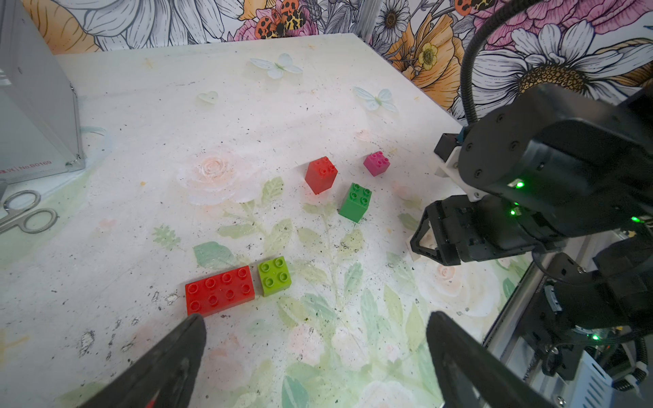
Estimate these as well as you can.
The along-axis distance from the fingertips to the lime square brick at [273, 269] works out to 13.1 cm.
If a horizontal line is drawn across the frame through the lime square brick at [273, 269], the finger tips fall below it.
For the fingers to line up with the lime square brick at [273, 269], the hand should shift 5.1 cm left.
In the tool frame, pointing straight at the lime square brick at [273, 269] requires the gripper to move down.
